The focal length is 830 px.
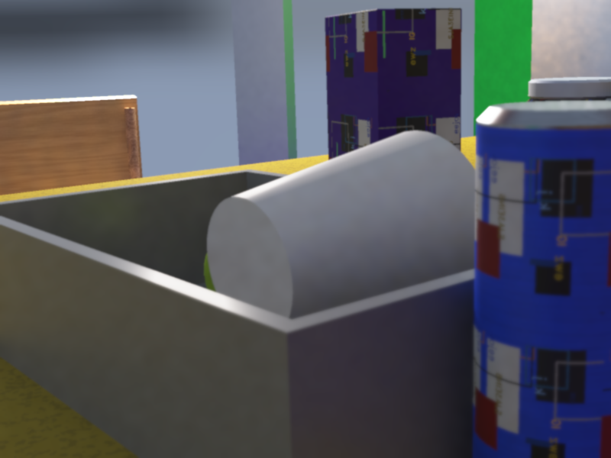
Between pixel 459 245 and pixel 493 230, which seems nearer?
pixel 493 230

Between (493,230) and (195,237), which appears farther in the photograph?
(195,237)

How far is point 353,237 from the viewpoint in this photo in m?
0.34

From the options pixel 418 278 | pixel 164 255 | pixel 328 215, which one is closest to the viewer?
pixel 328 215

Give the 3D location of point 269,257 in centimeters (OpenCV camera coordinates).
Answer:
(-1.5, 1.2, 33.8)

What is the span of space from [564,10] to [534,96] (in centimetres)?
149.1

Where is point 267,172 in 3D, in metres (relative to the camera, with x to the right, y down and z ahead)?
(-0.026, -0.038, 0.563)

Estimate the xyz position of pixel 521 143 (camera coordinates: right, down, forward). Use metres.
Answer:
(0.061, -0.024, 0.233)

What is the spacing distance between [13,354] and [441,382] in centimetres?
24.3

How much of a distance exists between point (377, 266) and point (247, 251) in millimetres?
55

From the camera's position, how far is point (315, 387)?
0.24 metres

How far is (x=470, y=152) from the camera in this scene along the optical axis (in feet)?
4.21

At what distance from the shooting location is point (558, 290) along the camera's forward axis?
0.773 feet

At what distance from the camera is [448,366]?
28.1 centimetres

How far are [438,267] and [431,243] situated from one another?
0.01 metres

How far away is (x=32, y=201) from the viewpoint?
48.0cm

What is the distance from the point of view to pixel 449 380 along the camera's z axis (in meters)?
0.28

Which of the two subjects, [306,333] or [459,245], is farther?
[459,245]

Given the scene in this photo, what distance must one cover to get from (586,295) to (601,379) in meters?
0.03

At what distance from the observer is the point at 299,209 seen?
13.38 inches

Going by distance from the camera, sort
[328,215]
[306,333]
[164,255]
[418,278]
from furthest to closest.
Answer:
[164,255] > [418,278] > [328,215] > [306,333]

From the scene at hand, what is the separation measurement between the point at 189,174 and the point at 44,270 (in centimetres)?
76.9

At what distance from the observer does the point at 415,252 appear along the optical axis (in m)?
0.36
